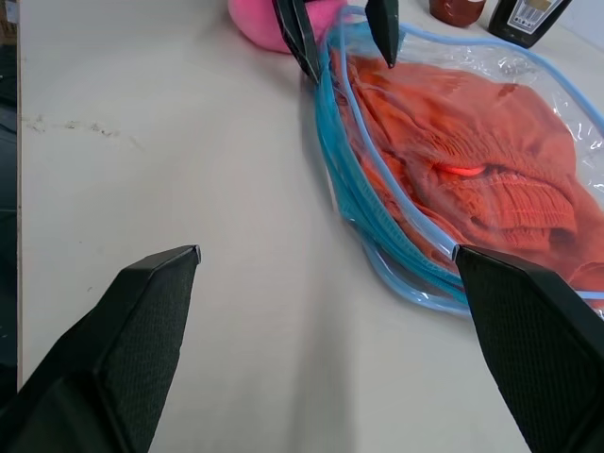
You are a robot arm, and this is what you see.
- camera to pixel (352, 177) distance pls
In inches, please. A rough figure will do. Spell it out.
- eight inches
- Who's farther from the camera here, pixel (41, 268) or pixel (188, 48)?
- pixel (188, 48)
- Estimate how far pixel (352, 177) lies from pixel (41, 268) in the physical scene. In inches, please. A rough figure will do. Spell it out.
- six inches
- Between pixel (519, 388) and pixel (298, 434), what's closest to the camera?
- pixel (519, 388)
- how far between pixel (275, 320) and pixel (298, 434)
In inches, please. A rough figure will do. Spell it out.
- two inches
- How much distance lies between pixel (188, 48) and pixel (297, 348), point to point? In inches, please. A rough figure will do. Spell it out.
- nine inches
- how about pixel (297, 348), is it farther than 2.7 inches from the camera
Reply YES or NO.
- YES
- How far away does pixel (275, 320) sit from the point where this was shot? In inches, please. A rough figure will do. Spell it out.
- six inches
